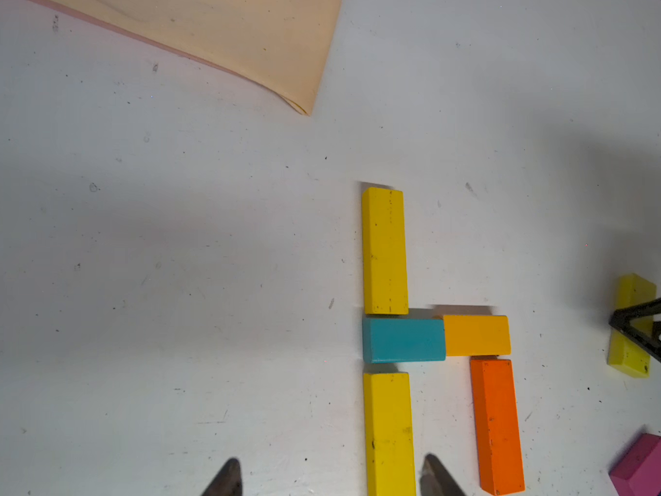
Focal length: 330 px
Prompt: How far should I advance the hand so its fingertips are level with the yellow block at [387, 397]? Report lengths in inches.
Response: 4 in.

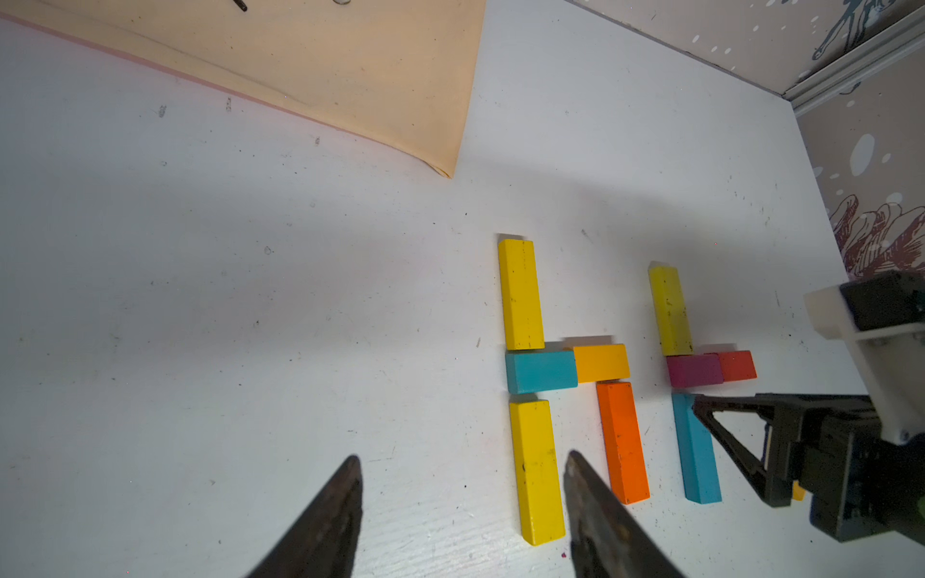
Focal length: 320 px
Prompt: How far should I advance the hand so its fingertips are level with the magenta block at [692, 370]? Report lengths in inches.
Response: 8 in.

